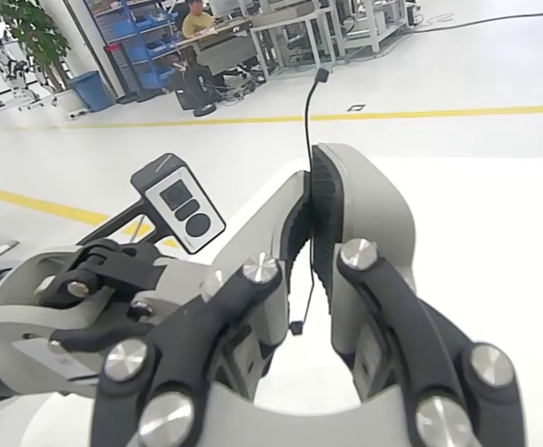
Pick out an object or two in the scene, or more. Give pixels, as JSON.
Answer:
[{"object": "black zip tie", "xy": [321, 76]}]

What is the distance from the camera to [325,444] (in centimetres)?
6.2

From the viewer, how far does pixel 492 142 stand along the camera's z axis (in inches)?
69.59

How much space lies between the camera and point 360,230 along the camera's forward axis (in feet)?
0.316

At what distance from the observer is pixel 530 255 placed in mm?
387

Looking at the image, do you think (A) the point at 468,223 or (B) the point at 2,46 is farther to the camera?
(B) the point at 2,46

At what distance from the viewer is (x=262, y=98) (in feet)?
11.745

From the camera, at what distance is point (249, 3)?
12.664ft

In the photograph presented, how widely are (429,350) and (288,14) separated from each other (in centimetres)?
422.9

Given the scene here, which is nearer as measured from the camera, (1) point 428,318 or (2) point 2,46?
(1) point 428,318

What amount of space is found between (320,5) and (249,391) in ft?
14.219

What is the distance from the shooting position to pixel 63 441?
421 millimetres

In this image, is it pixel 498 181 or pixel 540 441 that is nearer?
pixel 540 441

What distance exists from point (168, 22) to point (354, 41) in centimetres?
237.1

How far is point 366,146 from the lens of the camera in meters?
2.153

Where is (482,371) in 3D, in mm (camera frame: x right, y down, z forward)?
(38, 26, 66)

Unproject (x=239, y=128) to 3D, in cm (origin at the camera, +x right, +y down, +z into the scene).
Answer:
(-25.9, -84.2, 307.7)

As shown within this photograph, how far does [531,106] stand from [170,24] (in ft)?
13.637
